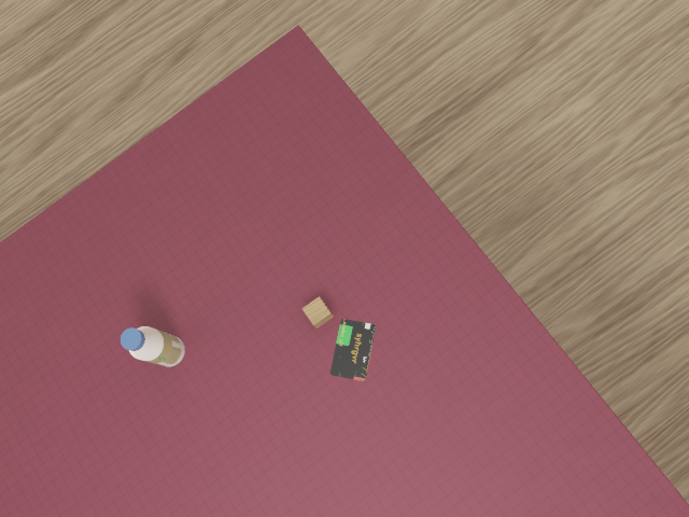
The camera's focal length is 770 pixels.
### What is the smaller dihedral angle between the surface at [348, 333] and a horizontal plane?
0°

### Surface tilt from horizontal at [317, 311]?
0°

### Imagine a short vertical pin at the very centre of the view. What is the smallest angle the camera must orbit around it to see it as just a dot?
16°

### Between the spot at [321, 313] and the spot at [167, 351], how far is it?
23cm

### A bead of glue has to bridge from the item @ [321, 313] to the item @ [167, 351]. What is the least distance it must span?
20cm

